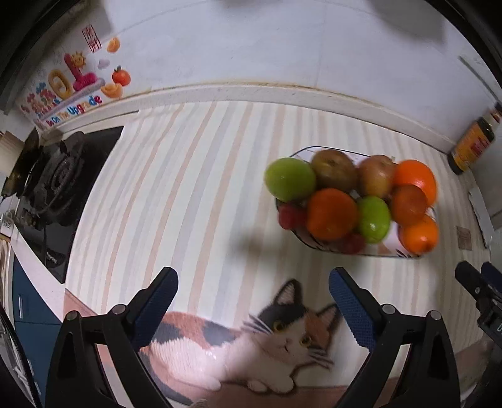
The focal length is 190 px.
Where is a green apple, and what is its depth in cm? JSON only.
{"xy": [290, 177], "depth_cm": 19.7}
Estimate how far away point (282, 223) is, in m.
0.21
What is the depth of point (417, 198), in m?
0.16
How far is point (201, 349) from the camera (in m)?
0.20
